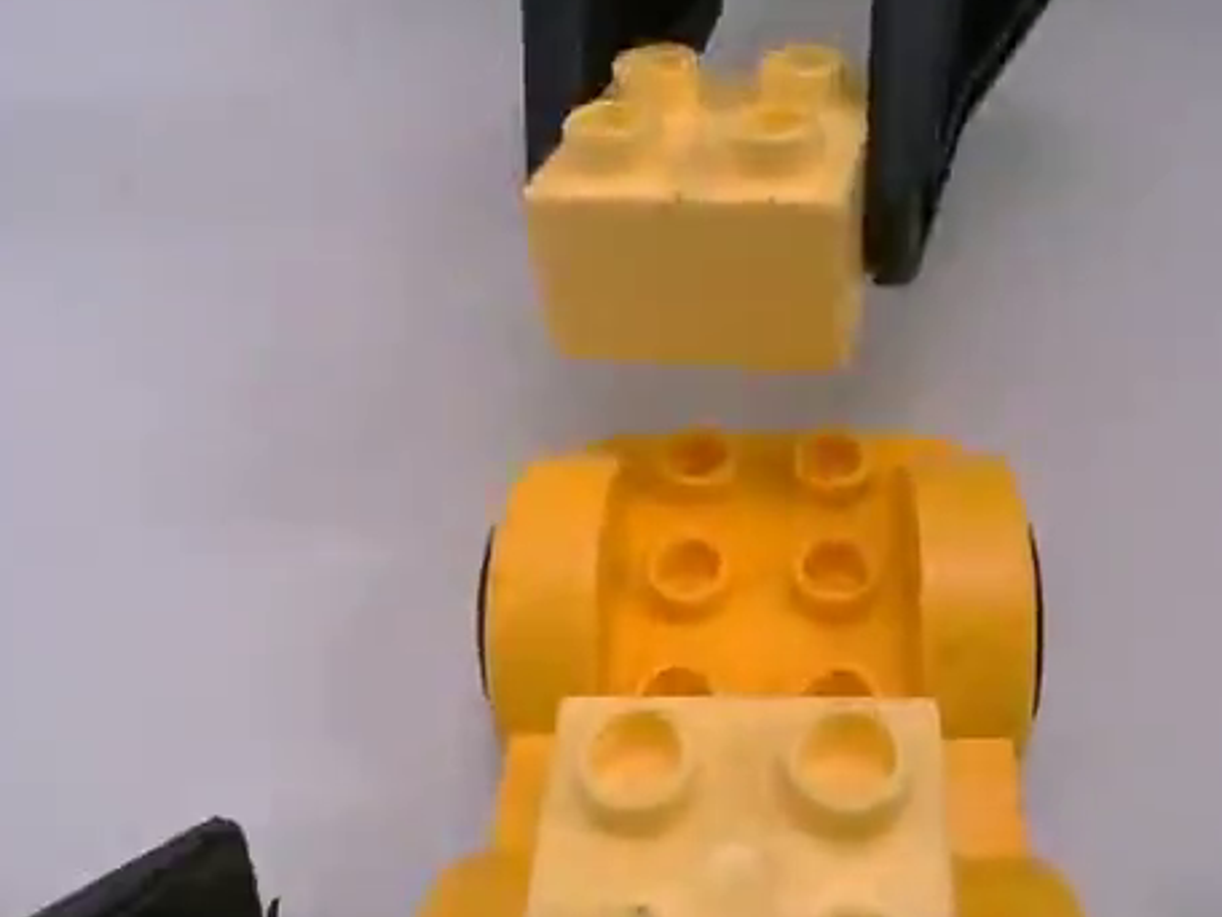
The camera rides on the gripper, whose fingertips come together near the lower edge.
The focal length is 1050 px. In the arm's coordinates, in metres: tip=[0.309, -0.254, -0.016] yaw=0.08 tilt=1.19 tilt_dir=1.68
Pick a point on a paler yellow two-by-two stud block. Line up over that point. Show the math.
Paler yellow two-by-two stud block: pixel (740, 915)
Going straight down, the gripper lands at: (770, 872)
Gap right in the image ≈ -0.001 m
Gap up in the image ≈ -0.010 m
Image right, in the arm's axes = (cos(yaw), sin(yaw)) = (cos(0.08), sin(0.08)) = (0.997, 0.080)
Image up, in the arm's axes = (-sin(yaw), cos(yaw)) = (-0.080, 0.997)
Move = gap right * image right + gap up * image up = -0.001 * (0.997, 0.080) + (-0.010) * (-0.080, 0.997) = (0.000, -0.010) m
Target = tip + move = (0.309, -0.254) + (0.000, -0.010) = (0.309, -0.264) m
Distance to move = sqrt(0.000^2 + (-0.010)^2) = 0.010 m
Lined up to begin with (within 0.02 m)? 0.010 < 0.02, so yes
